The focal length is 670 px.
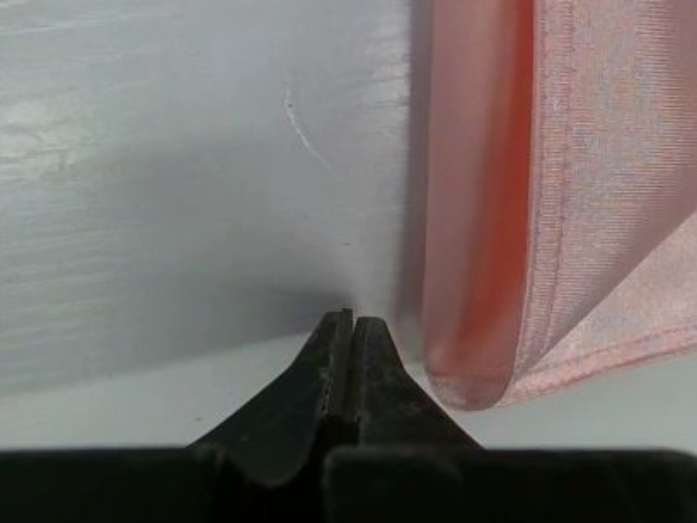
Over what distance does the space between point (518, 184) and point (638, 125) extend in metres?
0.028

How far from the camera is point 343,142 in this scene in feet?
0.444

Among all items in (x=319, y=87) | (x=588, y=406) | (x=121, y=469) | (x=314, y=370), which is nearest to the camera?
(x=121, y=469)

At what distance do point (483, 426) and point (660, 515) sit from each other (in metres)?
0.160

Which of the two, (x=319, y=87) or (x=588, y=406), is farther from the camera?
(x=588, y=406)

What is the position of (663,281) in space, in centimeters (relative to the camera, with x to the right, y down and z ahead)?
(8.2, 0.5, 16.9)

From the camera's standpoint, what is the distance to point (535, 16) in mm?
121

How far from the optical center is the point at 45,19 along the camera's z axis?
0.114m

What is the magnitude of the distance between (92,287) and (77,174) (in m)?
0.026

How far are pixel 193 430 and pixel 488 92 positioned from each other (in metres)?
0.106

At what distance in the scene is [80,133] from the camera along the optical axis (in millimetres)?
125

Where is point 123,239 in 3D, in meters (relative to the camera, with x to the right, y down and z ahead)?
(-0.046, -0.005, 0.138)

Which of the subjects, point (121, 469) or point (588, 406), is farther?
point (588, 406)

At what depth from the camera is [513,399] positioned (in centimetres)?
17.1

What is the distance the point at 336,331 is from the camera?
0.425ft

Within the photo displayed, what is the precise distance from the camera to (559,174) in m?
0.139

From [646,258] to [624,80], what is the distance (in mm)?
51

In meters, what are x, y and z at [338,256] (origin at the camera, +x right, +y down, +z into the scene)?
(-0.002, -0.001, 0.149)

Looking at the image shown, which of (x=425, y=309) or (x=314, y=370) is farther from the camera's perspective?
(x=425, y=309)

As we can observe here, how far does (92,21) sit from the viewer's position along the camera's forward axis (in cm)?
11.6

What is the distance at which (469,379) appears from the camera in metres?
0.165

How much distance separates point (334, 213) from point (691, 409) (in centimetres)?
13.5

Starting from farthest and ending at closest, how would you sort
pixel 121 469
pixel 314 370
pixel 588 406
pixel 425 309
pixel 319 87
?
1. pixel 588 406
2. pixel 425 309
3. pixel 319 87
4. pixel 314 370
5. pixel 121 469
